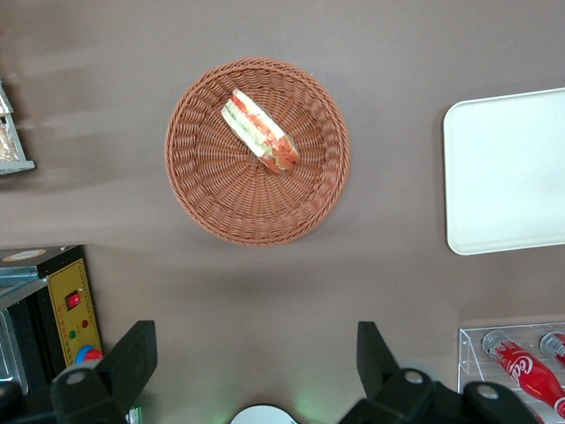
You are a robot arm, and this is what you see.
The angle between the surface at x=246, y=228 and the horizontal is 48°.
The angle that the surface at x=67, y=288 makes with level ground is 89°.
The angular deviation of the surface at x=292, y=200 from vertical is 82°.
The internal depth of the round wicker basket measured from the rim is 46 millimetres.
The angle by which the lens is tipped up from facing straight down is 11°.
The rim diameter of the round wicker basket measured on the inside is 275 millimetres.
